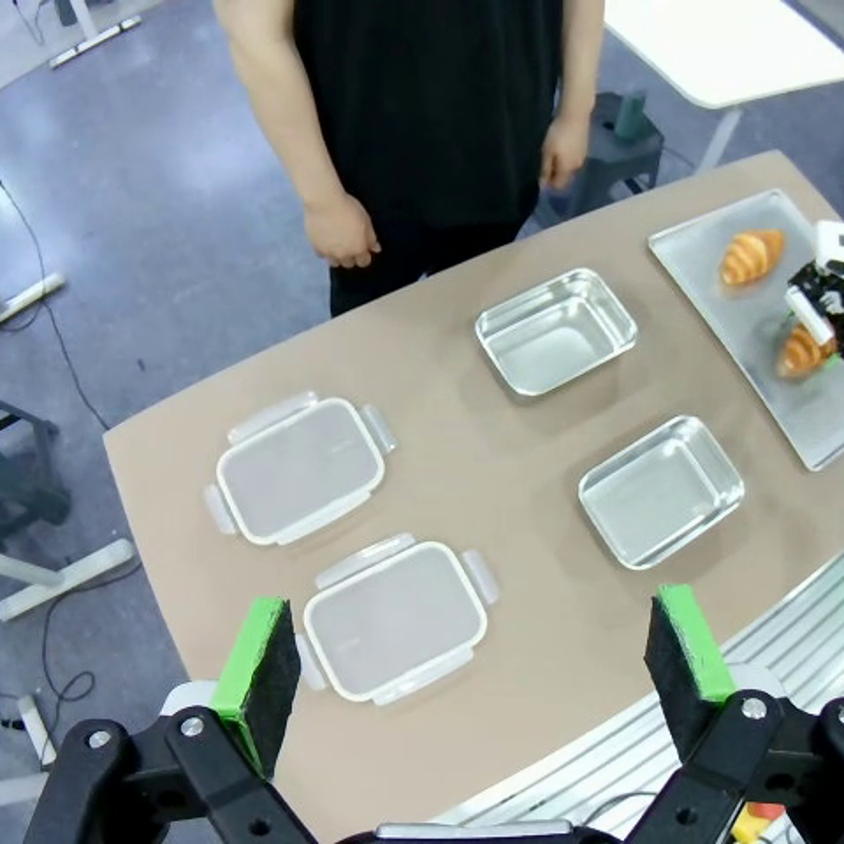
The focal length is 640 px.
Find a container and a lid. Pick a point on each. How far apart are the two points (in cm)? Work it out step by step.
Container: pixel (662, 491), depth: about 75.6 cm
Lid: pixel (405, 614), depth: about 69.1 cm
Offset in the image plane: about 33.4 cm
Depth offset = 75.6 - 69.1 = 6.5 cm
Total distance = sqrt(offset in the image plane^2 + depth offset^2) = sqrt(33.4^2 + 6.5^2) = 34.0 cm
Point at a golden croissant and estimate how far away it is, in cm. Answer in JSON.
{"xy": [756, 250], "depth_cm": 84.2}
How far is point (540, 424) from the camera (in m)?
0.780
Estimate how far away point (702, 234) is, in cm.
90.5
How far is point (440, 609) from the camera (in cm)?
69.5
